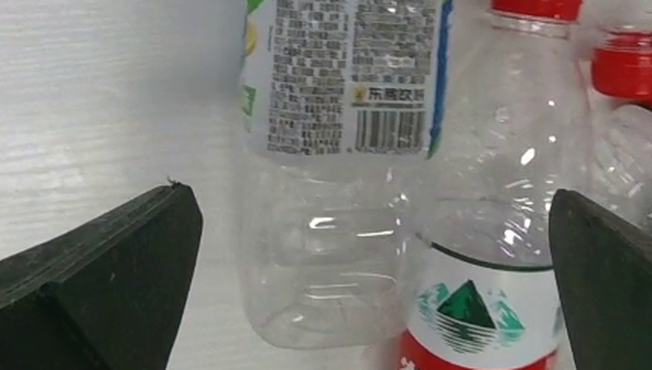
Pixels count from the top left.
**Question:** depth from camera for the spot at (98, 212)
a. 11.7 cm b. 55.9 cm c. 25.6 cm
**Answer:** c

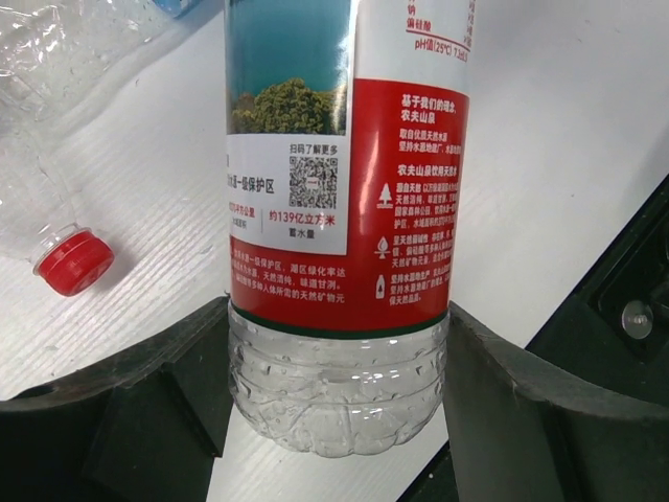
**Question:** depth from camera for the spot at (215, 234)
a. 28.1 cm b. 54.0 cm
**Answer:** a

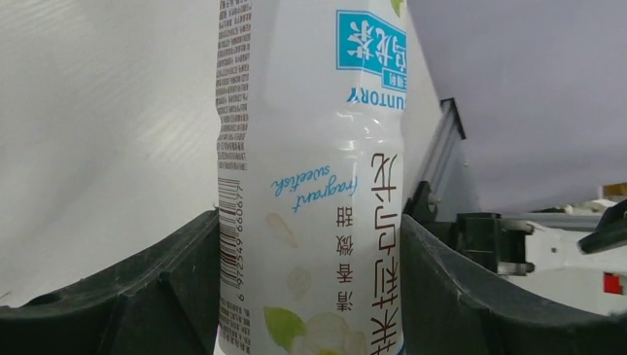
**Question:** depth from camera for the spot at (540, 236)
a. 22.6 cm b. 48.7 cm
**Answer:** b

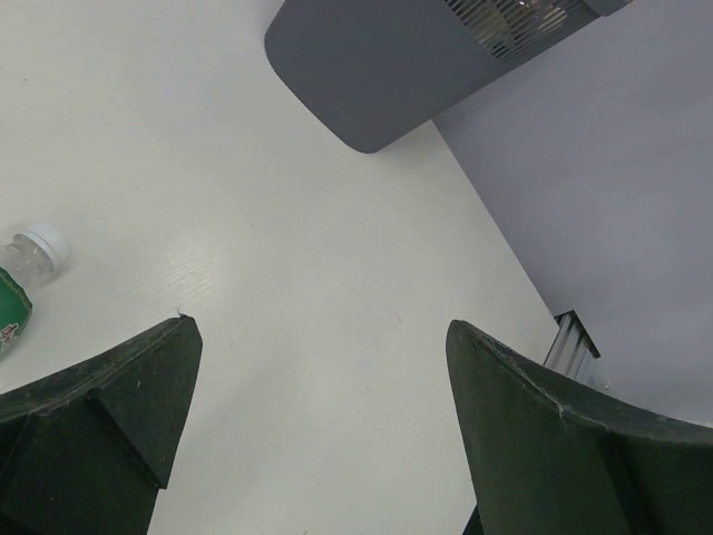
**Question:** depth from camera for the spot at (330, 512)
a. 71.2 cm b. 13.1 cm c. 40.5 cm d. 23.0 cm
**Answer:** c

